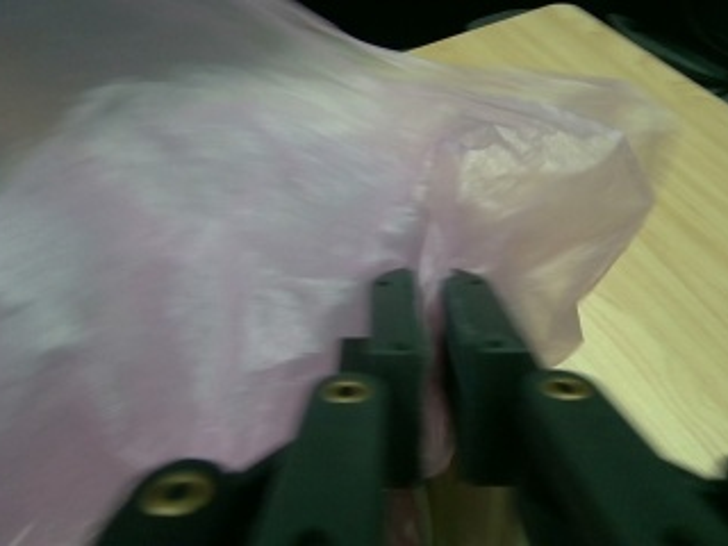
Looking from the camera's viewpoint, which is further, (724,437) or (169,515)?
(724,437)

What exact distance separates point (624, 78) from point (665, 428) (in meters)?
0.370

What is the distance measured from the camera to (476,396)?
0.075 metres

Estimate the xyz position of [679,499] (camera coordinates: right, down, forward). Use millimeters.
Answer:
(31, 22, 47)

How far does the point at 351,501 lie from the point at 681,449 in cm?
31.5

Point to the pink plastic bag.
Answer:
[185,299]

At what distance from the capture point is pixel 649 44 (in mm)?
1473

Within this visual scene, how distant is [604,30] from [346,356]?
2.037ft

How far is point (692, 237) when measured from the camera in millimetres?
375

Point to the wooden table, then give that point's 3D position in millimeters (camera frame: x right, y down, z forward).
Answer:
(724, 274), at (267, 1, 353)

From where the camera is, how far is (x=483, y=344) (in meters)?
0.076

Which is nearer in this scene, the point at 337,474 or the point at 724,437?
the point at 337,474

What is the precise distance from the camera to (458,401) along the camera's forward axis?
0.260 ft

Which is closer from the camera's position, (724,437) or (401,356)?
(401,356)

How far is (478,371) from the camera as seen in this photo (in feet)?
0.243

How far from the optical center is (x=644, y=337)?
1.084 ft

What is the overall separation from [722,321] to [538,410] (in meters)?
0.350

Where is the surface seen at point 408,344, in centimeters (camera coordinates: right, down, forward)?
(0.7, 1.1, 7.7)

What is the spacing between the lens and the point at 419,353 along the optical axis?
0.076m
